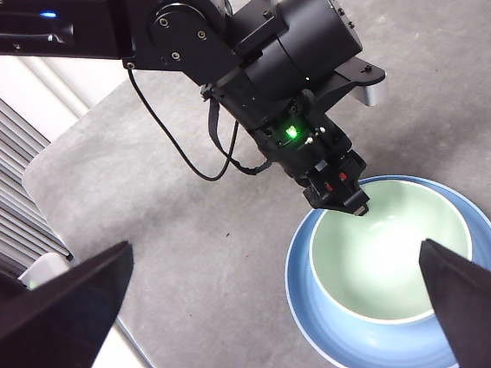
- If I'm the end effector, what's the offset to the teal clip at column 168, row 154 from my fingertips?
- I can't spot any teal clip.
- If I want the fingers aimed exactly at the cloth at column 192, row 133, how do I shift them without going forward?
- I don't see any cloth in this image.
